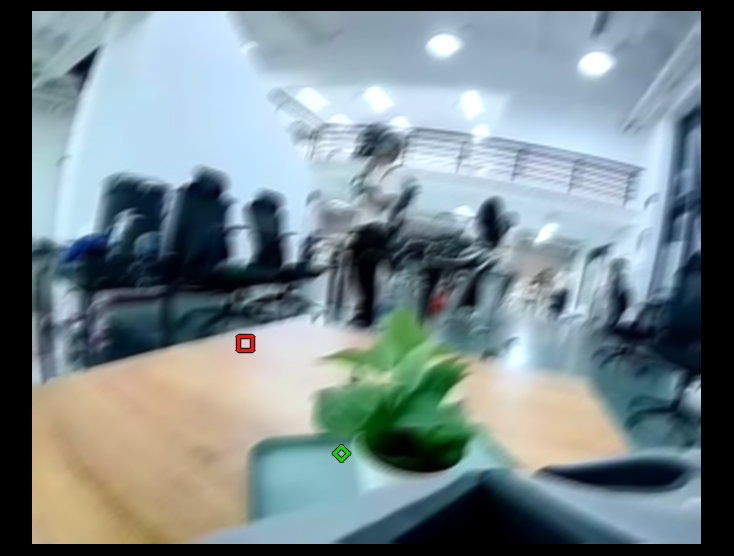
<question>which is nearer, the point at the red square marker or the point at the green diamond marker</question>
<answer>Checking the point at the red square marker against the point at the green diamond marker, the one with less depth is the point at the green diamond marker.</answer>
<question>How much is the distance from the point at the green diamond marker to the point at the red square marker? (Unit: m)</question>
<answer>The straight-line distance between the point at the green diamond marker and the point at the red square marker is 0.53 m.</answer>
